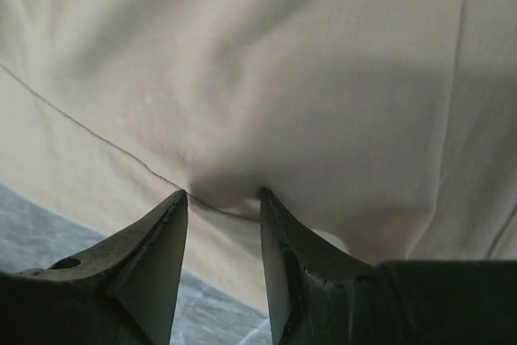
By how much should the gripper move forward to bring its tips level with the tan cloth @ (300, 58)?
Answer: 1.6 centimetres along the approach axis.
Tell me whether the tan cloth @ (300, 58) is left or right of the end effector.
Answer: Right, I think.
